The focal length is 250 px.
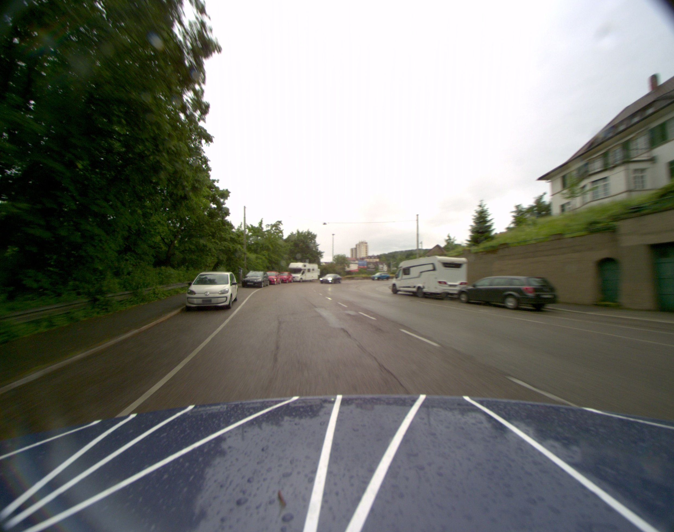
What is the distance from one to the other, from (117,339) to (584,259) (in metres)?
18.9

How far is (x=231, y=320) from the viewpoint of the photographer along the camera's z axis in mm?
8419

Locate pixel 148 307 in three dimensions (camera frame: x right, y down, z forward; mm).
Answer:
(-7591, 1677, 10014)

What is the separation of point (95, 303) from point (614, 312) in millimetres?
18702

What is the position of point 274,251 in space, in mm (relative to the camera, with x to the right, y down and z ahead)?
(-9370, -2091, 37465)

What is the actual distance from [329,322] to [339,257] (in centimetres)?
5484

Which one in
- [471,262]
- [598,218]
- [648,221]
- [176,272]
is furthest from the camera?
[471,262]

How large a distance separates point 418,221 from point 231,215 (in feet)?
89.2

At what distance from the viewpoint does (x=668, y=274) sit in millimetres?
9542

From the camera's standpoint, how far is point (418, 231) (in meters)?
37.5

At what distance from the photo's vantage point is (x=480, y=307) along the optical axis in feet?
39.4

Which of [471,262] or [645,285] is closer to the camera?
[645,285]

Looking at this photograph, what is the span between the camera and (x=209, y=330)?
706 cm

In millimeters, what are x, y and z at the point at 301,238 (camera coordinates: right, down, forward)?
(-6869, -5234, 48428)

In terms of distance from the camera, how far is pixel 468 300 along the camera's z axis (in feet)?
41.9

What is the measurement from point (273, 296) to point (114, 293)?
832 cm

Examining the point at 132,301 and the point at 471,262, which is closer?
the point at 132,301

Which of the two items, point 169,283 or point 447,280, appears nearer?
point 169,283

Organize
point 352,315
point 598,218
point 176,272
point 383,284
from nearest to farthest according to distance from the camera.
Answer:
point 352,315 → point 598,218 → point 176,272 → point 383,284

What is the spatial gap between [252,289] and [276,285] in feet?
21.1

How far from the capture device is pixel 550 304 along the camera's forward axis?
9.51m

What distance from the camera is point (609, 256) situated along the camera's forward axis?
11.4 m

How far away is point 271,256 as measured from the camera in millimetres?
35521
